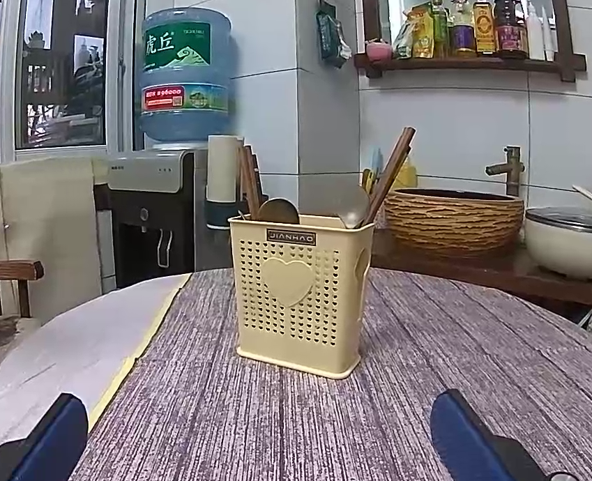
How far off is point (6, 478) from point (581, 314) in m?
1.003

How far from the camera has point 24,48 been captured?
0.959 metres

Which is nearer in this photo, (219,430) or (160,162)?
(219,430)

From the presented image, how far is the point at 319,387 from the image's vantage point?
0.405 m

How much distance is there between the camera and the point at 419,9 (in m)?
1.210

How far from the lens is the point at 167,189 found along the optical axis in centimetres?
104.3

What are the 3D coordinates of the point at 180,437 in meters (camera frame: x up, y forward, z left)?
(-0.160, 0.314, 0.092)

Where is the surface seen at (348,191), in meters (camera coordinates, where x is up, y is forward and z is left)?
(0.166, 1.435, -0.177)

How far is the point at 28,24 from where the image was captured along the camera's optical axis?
95.3 cm

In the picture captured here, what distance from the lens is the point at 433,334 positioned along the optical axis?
53.4cm

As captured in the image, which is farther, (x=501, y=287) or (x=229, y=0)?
(x=229, y=0)

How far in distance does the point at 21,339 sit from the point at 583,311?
117.5 centimetres

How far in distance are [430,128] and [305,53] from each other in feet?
1.597

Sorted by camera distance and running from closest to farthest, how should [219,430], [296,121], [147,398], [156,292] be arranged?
[219,430], [147,398], [156,292], [296,121]

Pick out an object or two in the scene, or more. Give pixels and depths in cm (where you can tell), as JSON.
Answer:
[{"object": "cream perforated utensil holder", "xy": [301, 296], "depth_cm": 42.4}, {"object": "basket", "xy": [453, 219], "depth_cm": 93.9}, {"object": "wooden spoon", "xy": [280, 210], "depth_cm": 47.5}, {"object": "metal spoon", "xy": [352, 216]}, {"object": "pan", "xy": [582, 240], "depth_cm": 74.6}]

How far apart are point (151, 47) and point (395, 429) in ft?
3.622

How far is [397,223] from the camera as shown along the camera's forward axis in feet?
3.440

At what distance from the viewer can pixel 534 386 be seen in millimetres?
389
